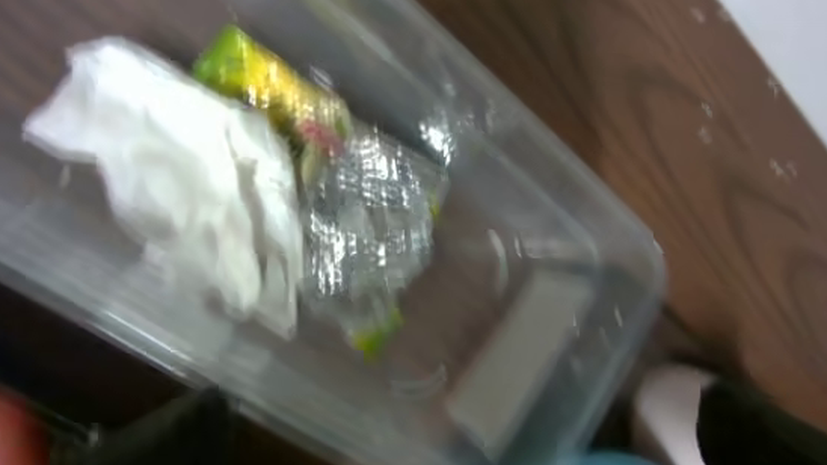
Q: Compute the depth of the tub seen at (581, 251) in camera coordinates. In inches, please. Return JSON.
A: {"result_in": 8.6}
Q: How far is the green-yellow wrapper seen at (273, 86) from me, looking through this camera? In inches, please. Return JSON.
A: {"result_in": 8.3}
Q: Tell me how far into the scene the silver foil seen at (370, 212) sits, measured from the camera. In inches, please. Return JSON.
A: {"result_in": 9.3}
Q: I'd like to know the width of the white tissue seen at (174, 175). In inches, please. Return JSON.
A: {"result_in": 3.1}
